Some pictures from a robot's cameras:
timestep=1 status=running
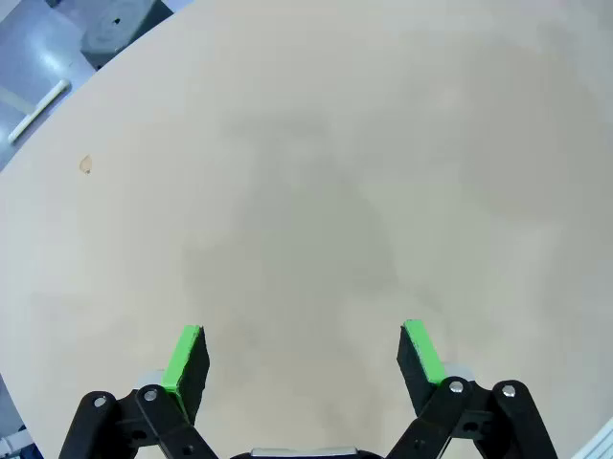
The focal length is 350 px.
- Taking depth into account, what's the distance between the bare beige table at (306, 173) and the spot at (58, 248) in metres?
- 0.248m
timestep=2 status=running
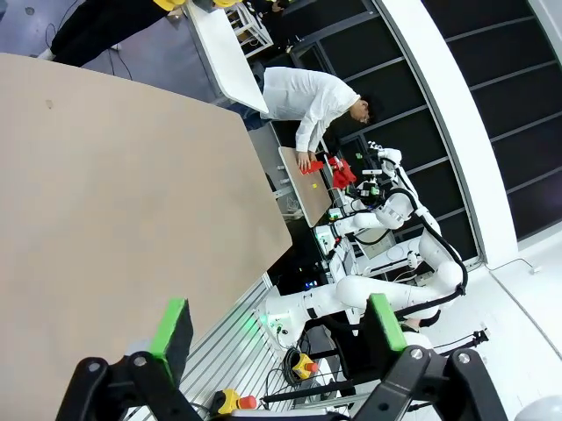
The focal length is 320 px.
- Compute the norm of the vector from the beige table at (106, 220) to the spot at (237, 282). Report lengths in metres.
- 0.399m
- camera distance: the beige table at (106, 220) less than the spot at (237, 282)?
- Yes
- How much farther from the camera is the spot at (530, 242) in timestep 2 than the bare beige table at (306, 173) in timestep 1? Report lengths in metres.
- 2.952m
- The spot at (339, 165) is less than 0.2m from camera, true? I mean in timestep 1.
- No
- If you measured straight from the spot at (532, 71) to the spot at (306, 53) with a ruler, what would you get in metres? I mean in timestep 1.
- 0.212m
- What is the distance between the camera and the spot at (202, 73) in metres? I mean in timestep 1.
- 0.282m
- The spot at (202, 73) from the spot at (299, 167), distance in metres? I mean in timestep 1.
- 0.132m
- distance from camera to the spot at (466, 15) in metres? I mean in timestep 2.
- 2.943m
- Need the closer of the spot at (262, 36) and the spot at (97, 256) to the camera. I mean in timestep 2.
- The spot at (97, 256)
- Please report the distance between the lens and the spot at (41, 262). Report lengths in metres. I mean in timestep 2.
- 0.338m
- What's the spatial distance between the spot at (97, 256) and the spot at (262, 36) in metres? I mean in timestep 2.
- 2.880m
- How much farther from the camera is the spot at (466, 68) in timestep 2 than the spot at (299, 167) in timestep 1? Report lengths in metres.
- 2.869m
